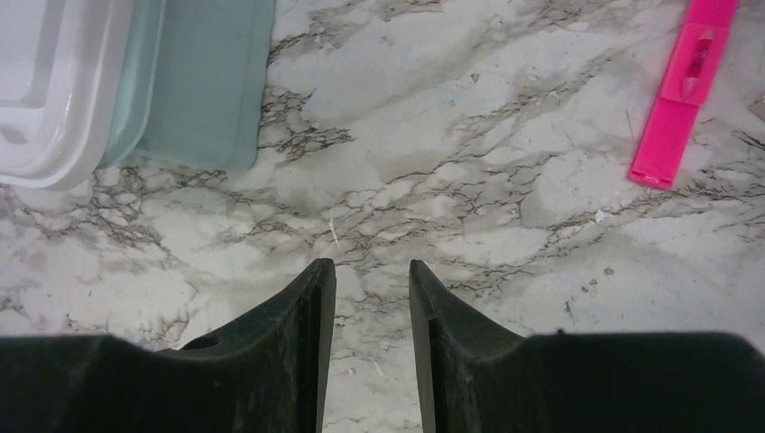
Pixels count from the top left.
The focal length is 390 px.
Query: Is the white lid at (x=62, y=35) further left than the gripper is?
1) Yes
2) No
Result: 1
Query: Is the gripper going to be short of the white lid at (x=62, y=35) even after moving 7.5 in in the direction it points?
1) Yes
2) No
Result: 2
